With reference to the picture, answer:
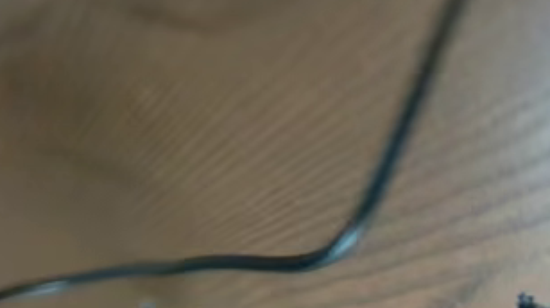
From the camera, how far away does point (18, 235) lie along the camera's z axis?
0.387m

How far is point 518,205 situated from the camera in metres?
0.169

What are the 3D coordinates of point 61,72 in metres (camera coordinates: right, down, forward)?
(-0.091, -0.035, 0.268)

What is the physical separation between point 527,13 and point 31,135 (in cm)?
25.4

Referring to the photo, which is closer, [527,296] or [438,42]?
[438,42]

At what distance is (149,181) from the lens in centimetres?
27.4

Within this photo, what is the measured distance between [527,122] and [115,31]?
0.157m

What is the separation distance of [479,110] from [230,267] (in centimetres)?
15.2

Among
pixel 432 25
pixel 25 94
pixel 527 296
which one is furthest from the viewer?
pixel 25 94

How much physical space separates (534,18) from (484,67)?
0.019m

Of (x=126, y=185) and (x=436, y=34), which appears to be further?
(x=126, y=185)

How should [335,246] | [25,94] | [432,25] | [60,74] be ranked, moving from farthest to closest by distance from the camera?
[25,94], [60,74], [335,246], [432,25]

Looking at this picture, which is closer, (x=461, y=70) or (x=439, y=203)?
(x=461, y=70)

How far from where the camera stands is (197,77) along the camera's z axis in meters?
0.221

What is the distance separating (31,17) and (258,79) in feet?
0.378

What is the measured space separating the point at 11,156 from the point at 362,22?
0.240 meters

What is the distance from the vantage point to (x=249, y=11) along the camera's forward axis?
191mm

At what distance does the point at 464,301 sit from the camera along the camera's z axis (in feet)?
0.661

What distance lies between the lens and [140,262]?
31.9cm

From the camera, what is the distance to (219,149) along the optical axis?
0.772ft

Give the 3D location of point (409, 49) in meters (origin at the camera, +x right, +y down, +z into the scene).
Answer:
(0.039, -0.030, 0.164)

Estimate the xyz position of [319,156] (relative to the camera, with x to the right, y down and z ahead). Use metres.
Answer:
(0.017, 0.001, 0.206)

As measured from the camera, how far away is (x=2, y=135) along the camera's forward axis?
1.081 ft
